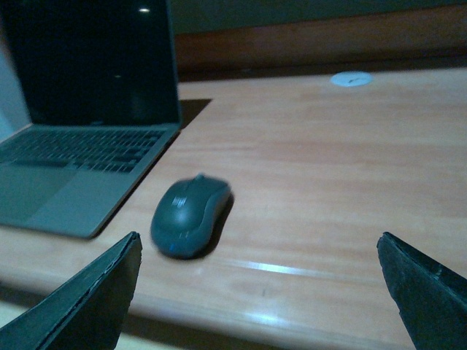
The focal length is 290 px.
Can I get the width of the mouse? 2.0 inches
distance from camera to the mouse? 9.2 inches
